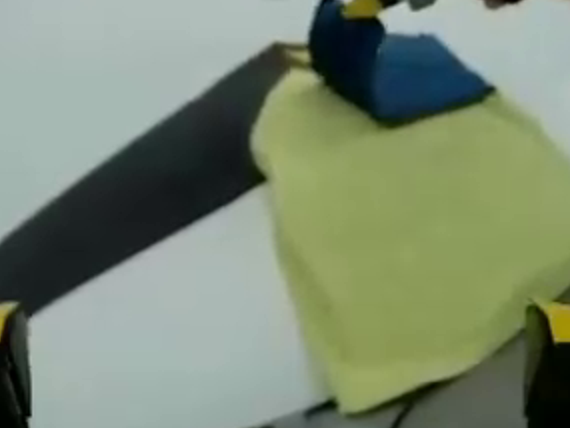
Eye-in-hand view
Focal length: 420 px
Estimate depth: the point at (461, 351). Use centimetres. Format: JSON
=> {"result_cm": 30.1}
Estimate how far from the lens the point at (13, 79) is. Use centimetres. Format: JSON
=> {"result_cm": 50.8}
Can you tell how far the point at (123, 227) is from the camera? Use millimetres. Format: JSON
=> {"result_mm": 370}
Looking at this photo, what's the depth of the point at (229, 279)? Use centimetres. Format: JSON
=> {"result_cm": 34.5}
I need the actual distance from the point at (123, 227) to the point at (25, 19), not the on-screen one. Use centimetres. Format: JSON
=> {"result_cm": 55.3}
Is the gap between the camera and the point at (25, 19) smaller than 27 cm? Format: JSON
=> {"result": false}
